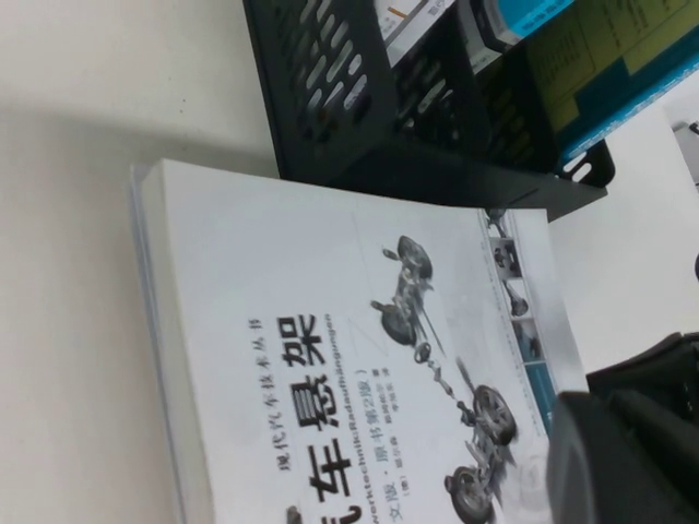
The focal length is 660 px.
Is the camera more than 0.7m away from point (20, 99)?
No

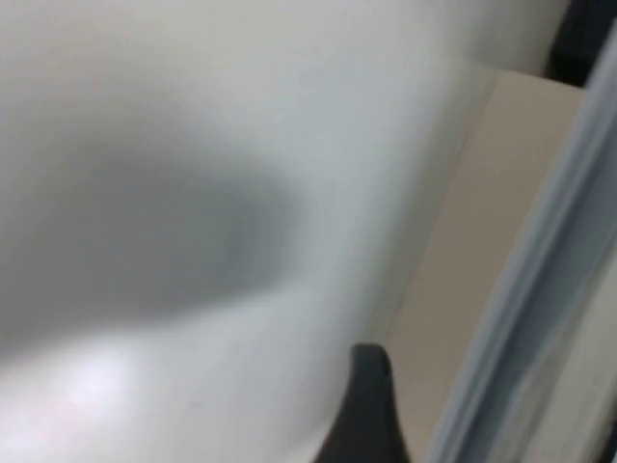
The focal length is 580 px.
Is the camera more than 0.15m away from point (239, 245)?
No

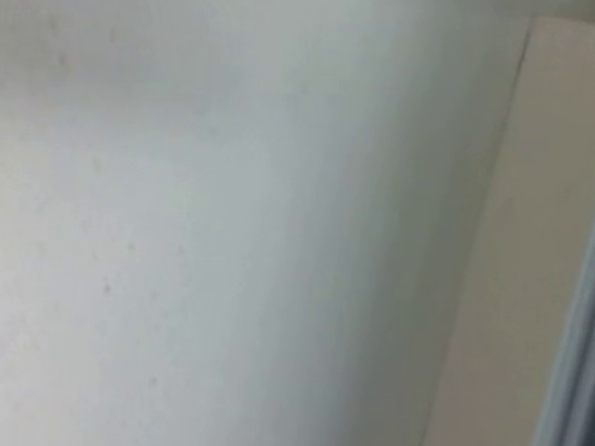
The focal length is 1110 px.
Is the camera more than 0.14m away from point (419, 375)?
Yes

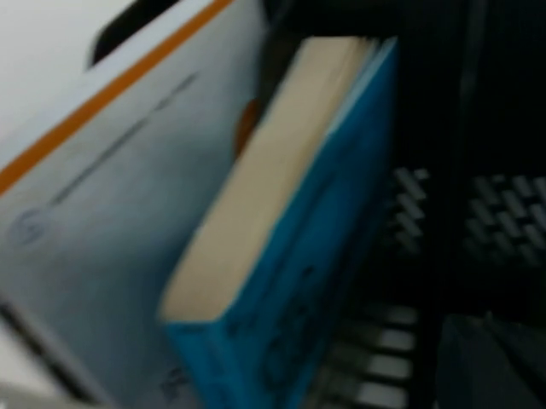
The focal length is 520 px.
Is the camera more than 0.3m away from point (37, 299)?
No

